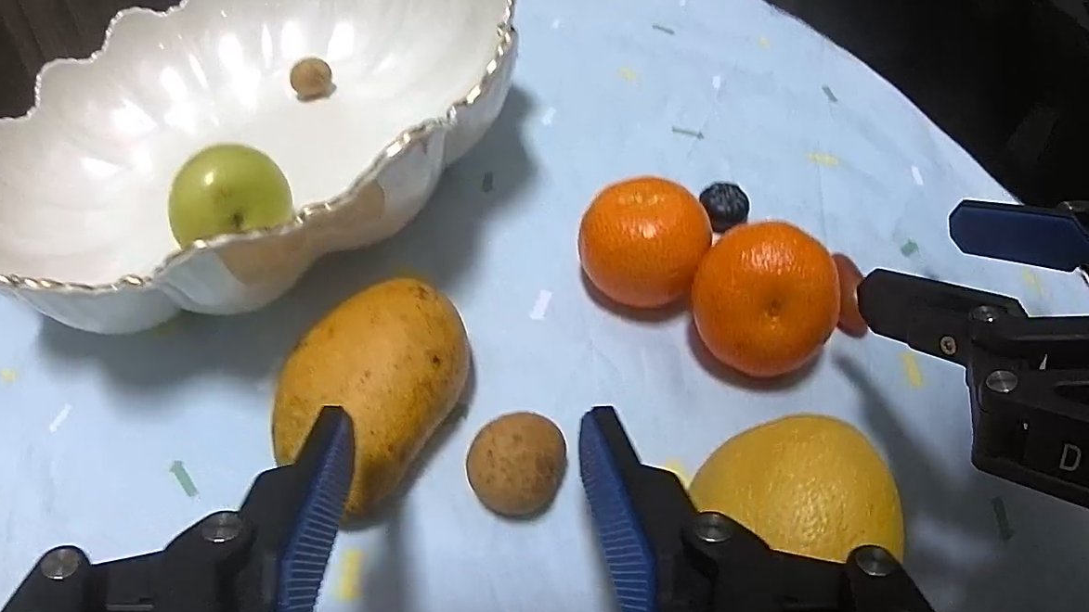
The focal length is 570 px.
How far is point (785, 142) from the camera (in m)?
0.232
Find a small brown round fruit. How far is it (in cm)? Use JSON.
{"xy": [516, 457], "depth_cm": 13.7}
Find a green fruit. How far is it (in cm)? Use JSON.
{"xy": [227, 190], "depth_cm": 18.6}
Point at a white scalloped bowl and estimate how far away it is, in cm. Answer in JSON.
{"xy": [67, 215], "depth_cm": 24.1}
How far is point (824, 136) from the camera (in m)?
0.230
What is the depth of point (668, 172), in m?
0.230
